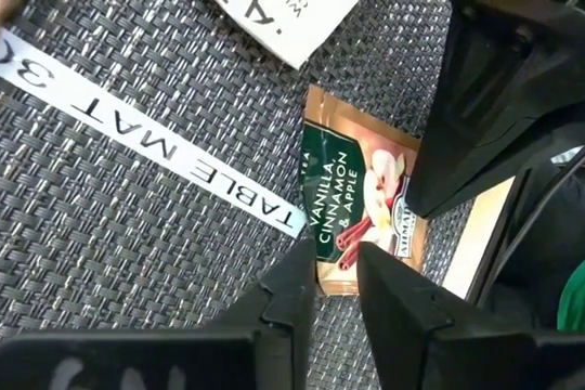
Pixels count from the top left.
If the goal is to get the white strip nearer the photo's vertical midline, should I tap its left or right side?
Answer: left
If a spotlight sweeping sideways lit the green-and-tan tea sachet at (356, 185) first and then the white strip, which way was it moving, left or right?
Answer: left
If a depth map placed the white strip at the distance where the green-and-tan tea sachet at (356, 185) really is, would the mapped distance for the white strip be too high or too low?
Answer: too high
